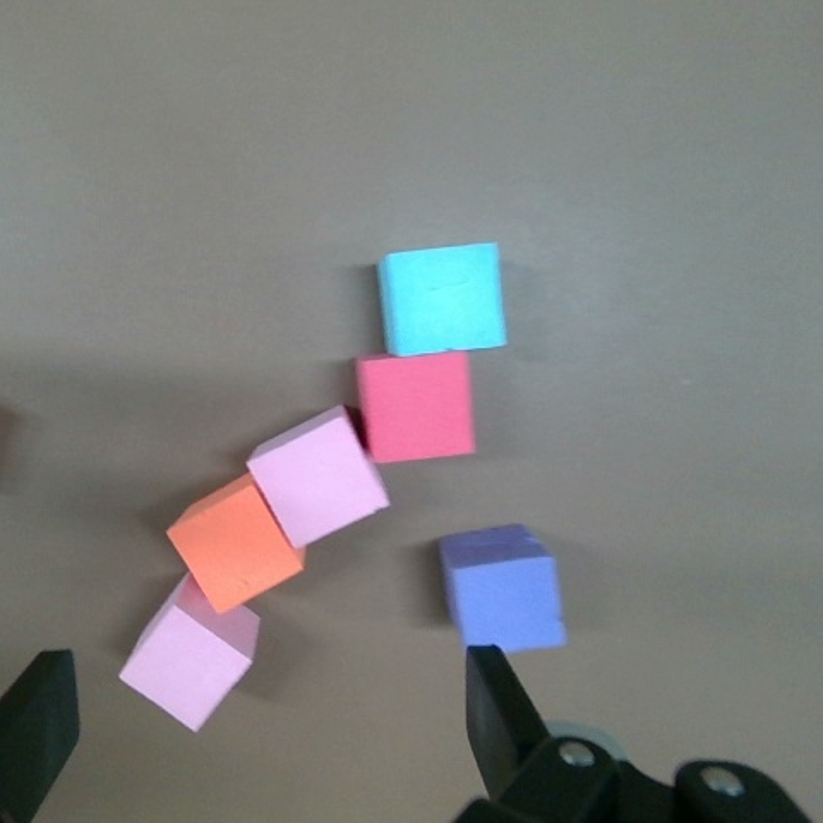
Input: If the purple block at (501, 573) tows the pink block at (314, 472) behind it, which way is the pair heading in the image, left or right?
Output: right
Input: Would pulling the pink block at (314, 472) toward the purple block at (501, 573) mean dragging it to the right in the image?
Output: yes
